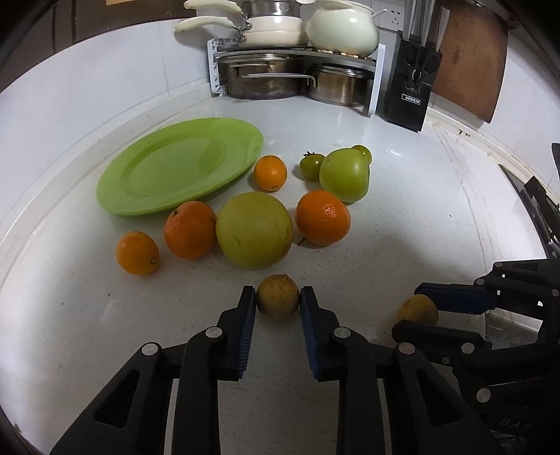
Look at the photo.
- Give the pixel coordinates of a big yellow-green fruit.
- (254, 229)
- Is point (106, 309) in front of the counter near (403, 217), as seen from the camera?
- yes
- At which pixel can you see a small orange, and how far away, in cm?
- (137, 253), 12.8 cm
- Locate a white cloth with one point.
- I don't see the white cloth anywhere in the frame.
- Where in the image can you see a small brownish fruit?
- (278, 298)
